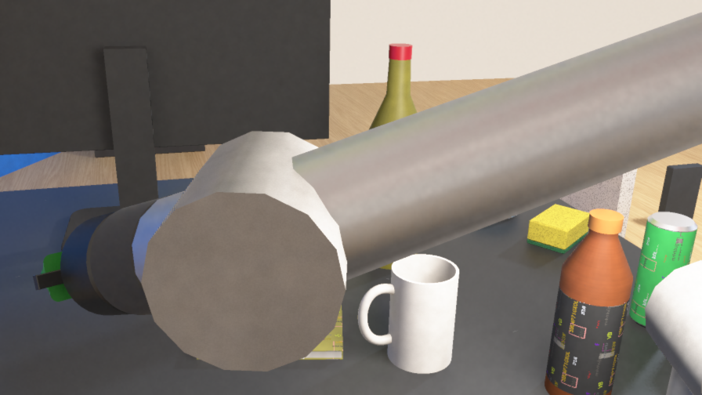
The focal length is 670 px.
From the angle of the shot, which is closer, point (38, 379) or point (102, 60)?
point (38, 379)

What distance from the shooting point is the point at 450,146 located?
35.0 cm

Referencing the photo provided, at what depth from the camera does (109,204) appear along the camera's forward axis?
3.734ft

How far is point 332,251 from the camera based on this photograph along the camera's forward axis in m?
0.31

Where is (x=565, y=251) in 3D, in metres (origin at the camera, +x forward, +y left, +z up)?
(0.995, -0.316, -0.080)

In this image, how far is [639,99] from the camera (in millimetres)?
362

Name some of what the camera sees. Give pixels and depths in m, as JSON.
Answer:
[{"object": "can", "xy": [660, 256], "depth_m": 0.768}, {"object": "monitor", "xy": [158, 78], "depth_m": 0.968}, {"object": "mug", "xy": [417, 313], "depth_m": 0.685}, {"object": "sponge", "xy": [558, 228], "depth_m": 0.989}]

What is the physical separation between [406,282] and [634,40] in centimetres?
35.8

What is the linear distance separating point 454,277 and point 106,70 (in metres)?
0.56

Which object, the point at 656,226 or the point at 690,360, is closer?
the point at 690,360

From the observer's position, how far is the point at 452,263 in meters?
0.72

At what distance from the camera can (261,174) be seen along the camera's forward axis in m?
0.33

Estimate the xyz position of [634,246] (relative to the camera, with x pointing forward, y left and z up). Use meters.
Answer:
(1.026, -0.431, -0.074)

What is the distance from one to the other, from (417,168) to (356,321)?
1.595 ft

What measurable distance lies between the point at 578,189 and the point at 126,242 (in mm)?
264

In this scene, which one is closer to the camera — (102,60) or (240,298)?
(240,298)

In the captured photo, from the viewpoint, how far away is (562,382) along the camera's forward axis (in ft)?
2.17

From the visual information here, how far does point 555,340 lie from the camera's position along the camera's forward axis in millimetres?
664
